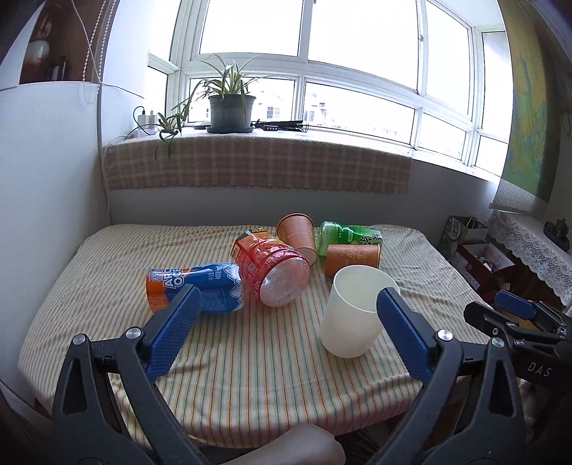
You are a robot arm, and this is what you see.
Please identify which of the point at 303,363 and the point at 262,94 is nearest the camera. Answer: the point at 303,363
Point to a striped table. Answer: 250,365
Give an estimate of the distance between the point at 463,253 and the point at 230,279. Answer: 771 millimeters
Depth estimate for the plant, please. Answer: 531 millimeters
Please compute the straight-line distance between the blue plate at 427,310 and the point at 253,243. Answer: blue plate not found
